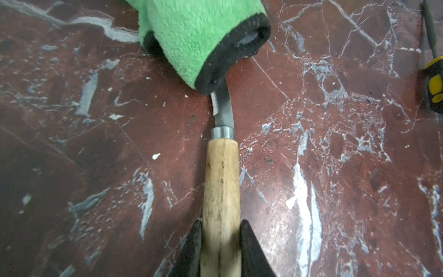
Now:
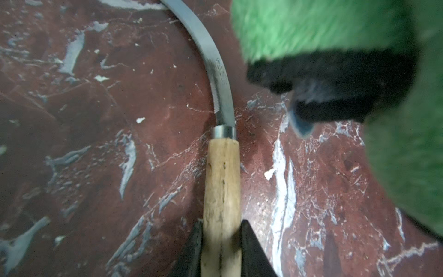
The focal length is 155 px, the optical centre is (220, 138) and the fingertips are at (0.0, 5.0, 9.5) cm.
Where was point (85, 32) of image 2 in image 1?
[98, 71]
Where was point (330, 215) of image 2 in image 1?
[360, 243]
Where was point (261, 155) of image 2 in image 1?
[280, 182]
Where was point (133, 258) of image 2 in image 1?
out of view
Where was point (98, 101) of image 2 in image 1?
[114, 140]
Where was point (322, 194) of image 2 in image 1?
[350, 221]
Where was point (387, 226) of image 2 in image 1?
[426, 252]
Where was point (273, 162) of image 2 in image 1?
[294, 189]
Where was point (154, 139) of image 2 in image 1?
[171, 174]
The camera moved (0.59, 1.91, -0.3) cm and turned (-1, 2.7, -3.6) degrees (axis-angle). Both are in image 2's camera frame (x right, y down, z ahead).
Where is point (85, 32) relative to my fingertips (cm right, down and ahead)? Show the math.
Match in image 1: (98, 71)
Lens distortion: small
Corrected for the turn = (98, 71) rotated by (1, -2.7, 3.6) degrees = (89, 57)
Disparity in y = 57 - 32 = 25 px
Pixels from centre = 57 - 138 = -81 px
Depth = (focal length * move down - pixels from centre * move ahead) / disparity = (155 * 1.91 - (-81) * (-0.3)) / 25 = (296.05 - 24.3) / 25 = 271.75 / 25 = 10.9 cm
Right of the camera ~ -9.6 cm
Down from the camera ~ -7.0 cm
Offset = (right, down, depth) - fingertips = (-9.6, -7.0, 10.9) - (0.0, 5.0, 9.5) = (-9.6, -12.0, 1.4) cm
Between the fingers? no
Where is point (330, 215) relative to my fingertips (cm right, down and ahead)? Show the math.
Match in image 1: (360, 243)
Lens distortion: small
Corrected for the turn = (360, 243) rotated by (1, -2.7, 3.6) degrees = (339, 243)
Disparity in y = 243 - 215 = 28 px
Pixels from centre = 243 - 138 = 105 px
Depth = (focal length * move down - pixels from centre * move ahead) / disparity = (155 * 1.91 - 105 * (-0.3)) / 28 = (296.05 - (-31.5)) / 28 = 327.55 / 28 = 11.7 cm
Right of the camera ~ 8.3 cm
Down from the camera ~ 5.5 cm
Offset = (right, down, depth) - fingertips = (8.3, 5.5, 11.7) - (0.0, 5.0, 9.5) = (8.3, 0.5, 2.2) cm
Between the fingers? no
